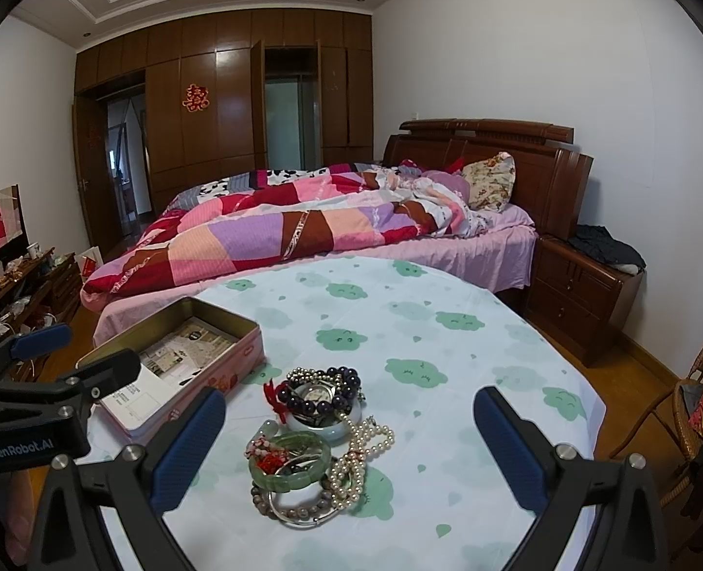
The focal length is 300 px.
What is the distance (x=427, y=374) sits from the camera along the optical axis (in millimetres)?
314

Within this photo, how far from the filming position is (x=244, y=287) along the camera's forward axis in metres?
0.50

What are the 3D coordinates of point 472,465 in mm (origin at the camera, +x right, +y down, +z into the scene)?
(105, 152, 206)

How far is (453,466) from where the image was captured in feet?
0.68

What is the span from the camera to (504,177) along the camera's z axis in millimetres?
1439

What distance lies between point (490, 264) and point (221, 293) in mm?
1121

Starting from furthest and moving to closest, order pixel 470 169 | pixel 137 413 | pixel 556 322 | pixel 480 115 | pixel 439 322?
1. pixel 480 115
2. pixel 470 169
3. pixel 556 322
4. pixel 439 322
5. pixel 137 413

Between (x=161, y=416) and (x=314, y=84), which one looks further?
(x=314, y=84)

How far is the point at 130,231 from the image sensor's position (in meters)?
3.36

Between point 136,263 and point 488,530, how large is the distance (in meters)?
1.10

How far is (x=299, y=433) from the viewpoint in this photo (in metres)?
0.23

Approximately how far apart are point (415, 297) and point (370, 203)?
875 mm

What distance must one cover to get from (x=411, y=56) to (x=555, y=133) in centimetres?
190.8

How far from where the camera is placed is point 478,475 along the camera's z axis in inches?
7.66

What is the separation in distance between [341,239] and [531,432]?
1.00 m

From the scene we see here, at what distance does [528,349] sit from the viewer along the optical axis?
1.083 ft

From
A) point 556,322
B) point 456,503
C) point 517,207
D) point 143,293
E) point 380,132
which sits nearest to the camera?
point 456,503

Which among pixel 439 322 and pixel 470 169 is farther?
pixel 470 169

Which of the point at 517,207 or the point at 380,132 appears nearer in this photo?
the point at 517,207

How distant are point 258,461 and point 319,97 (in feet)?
11.33

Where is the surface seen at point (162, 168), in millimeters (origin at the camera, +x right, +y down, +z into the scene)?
(-2046, -1318, 2605)

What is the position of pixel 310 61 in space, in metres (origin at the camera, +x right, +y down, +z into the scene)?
(-0.456, -2.628, 2.723)

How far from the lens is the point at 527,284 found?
1.35 m
